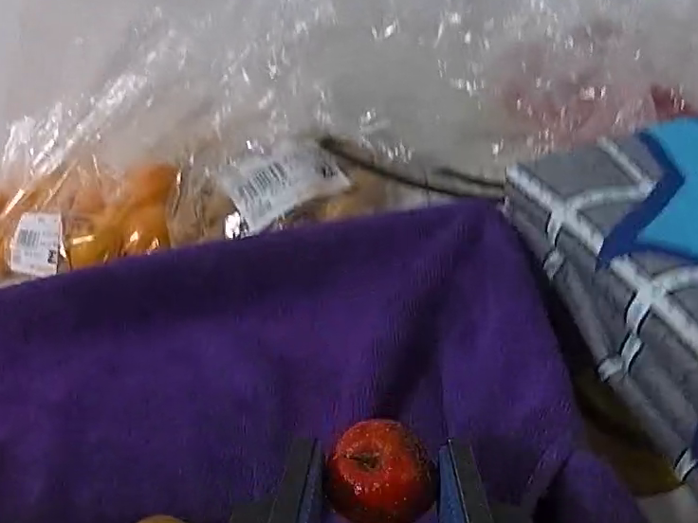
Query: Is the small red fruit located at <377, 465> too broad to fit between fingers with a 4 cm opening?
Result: No
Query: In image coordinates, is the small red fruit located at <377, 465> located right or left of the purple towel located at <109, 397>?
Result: right
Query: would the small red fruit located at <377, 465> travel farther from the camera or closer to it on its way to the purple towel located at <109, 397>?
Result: farther
